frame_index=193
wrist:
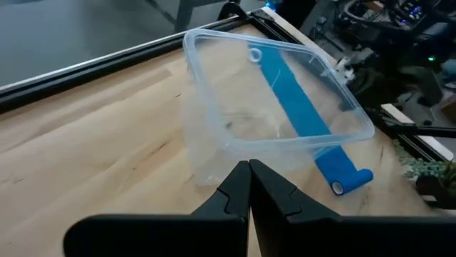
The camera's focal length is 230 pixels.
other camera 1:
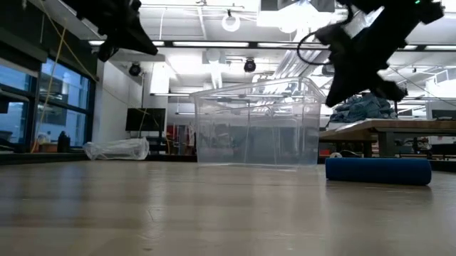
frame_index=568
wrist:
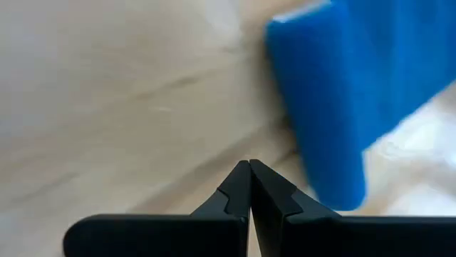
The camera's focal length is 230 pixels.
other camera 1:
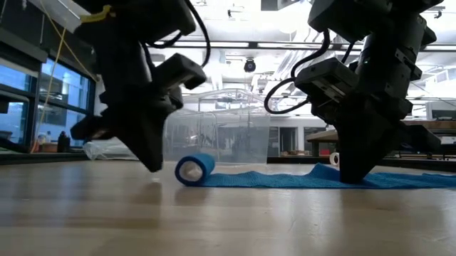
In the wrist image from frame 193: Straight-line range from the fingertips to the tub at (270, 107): 0.42 m.
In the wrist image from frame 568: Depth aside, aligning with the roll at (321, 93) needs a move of 0.03 m right and 0.03 m up.
